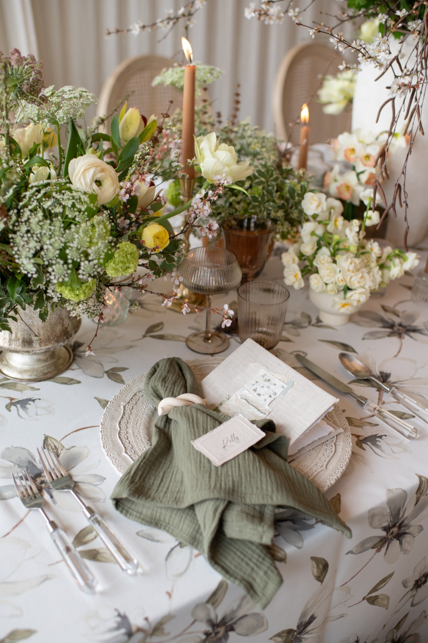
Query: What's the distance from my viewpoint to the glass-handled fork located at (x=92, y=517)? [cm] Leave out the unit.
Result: 70.2
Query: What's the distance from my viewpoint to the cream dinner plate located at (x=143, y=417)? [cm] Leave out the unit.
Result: 81.0
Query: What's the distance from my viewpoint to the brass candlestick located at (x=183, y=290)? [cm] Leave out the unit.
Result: 110.4
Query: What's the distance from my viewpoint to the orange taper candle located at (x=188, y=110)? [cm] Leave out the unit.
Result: 99.6
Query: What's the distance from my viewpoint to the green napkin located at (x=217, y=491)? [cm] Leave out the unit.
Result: 67.7
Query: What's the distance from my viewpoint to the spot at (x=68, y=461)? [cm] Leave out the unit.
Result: 77.6
